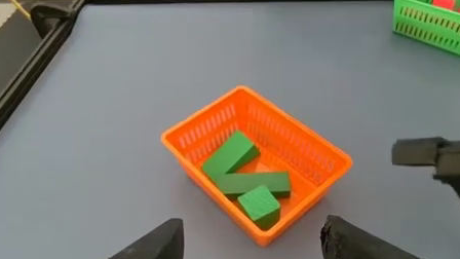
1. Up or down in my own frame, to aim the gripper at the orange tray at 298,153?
down
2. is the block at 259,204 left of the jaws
Nope.
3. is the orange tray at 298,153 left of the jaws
Nope.
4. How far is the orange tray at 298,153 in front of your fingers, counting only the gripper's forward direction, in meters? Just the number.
0.233
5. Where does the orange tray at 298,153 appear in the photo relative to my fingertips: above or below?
Above.
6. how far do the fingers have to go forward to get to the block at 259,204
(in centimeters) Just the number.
18.3
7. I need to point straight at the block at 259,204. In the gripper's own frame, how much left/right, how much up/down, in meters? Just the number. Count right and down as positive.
0.023, 0.072
